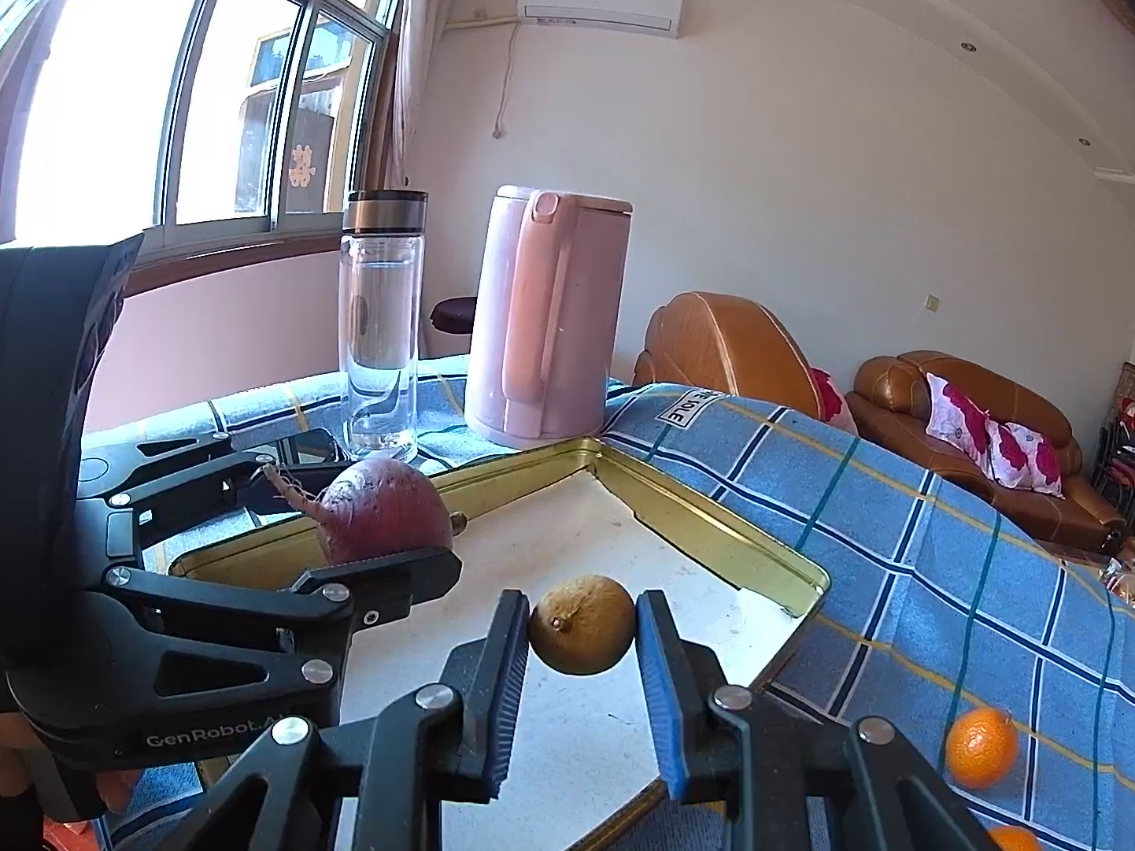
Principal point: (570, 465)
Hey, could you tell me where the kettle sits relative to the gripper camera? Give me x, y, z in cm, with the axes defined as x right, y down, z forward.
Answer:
(-2.3, -10.7, 33.1)
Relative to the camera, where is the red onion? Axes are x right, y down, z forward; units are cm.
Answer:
(-6.0, 1.3, 14.1)
